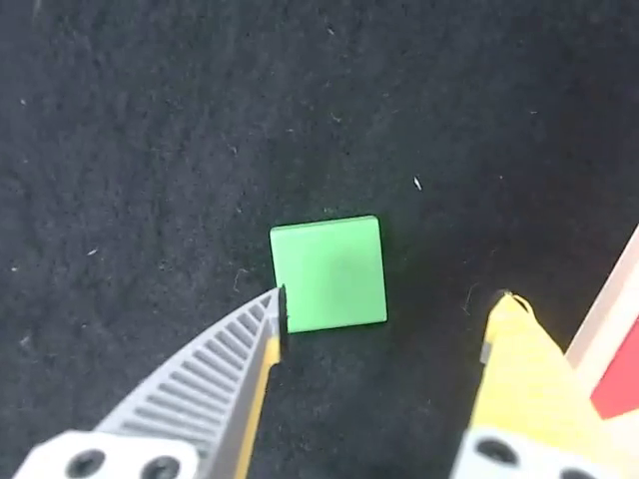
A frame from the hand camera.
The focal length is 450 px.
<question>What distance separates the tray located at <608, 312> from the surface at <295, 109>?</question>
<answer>12.6 cm</answer>
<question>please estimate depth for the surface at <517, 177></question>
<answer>15.1 cm</answer>
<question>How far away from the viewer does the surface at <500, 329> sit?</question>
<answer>11.1 cm</answer>
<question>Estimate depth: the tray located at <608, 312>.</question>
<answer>15.5 cm</answer>
